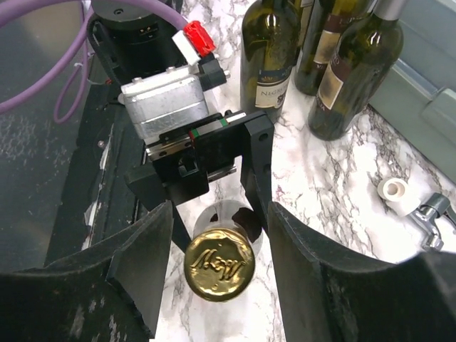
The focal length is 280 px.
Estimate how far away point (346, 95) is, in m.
0.373
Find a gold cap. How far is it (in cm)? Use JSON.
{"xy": [219, 261], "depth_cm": 10.8}
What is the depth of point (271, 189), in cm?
24.1
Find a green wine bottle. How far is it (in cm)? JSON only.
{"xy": [333, 16], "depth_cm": 37.5}
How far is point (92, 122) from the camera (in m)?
0.512
